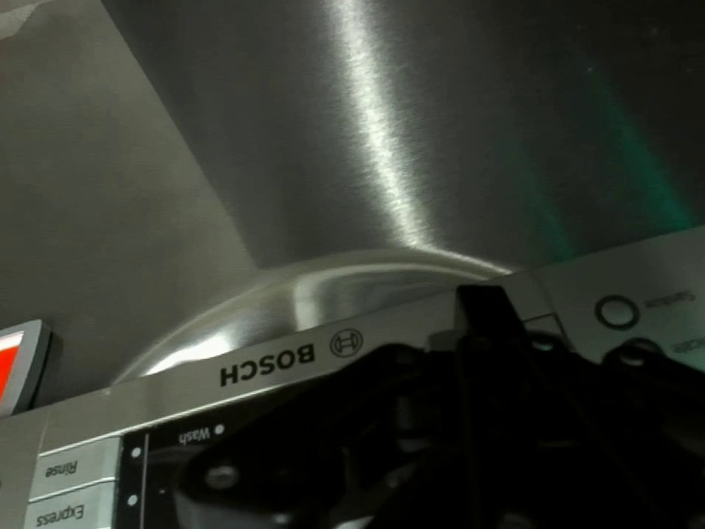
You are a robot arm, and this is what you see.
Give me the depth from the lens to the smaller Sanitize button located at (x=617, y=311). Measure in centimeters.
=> ~16.9 cm
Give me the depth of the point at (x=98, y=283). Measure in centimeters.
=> ~26.9 cm
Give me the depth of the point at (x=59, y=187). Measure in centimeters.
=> ~34.6 cm
